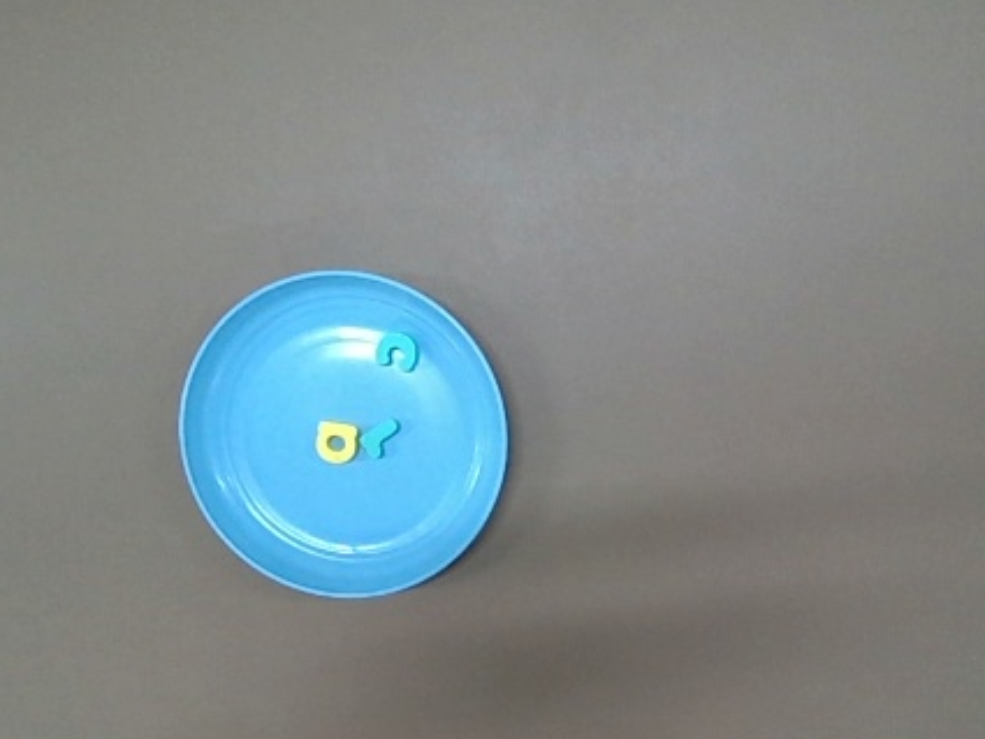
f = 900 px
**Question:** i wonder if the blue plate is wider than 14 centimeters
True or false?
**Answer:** True

